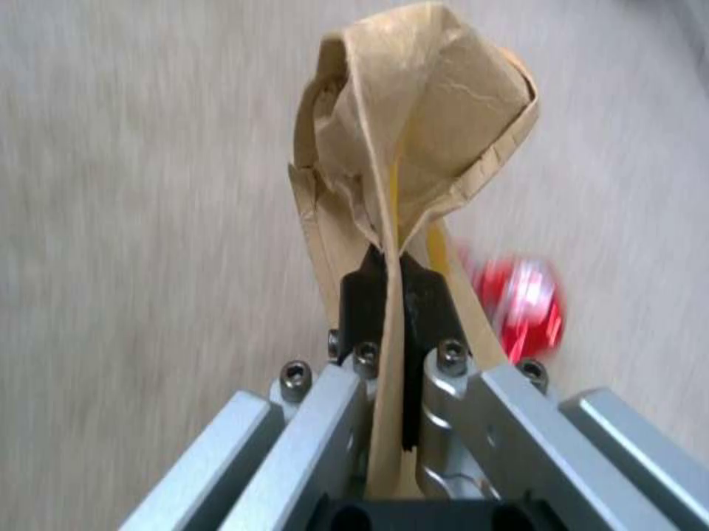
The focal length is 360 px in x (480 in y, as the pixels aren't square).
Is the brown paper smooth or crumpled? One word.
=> crumpled
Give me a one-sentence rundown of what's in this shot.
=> A metal gripper with black fingertips is pinching a crumpled brown paper item above a beige-grey floor, with a blurry shiny red object off to the right.
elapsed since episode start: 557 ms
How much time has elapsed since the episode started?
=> 557 ms have elapsed since the episode started.
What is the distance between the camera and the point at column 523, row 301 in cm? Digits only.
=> 26.1
